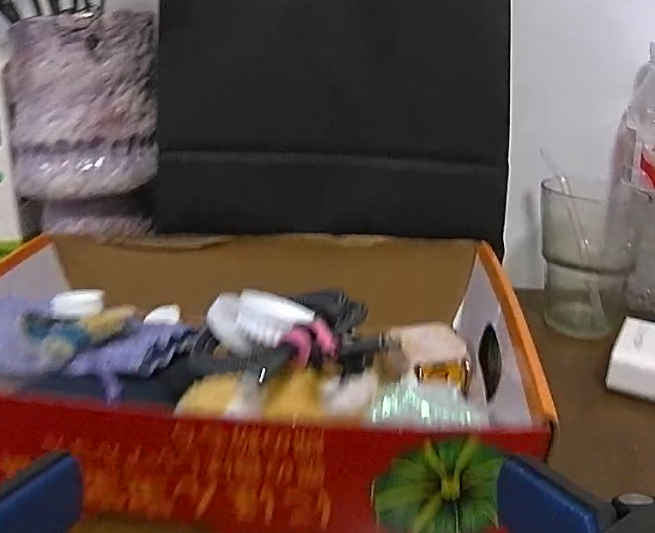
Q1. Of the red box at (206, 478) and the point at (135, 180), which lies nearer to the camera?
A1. Closer: the red box at (206, 478)

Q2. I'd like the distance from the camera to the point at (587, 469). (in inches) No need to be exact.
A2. 12in or so.

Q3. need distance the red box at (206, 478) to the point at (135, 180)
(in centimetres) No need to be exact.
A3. I get 30cm.

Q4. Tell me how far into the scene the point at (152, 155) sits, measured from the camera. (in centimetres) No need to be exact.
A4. 50cm from the camera.

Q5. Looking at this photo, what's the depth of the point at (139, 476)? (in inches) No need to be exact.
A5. About 10in from the camera.

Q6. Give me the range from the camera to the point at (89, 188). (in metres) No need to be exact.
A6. It's roughly 0.47m from the lens.

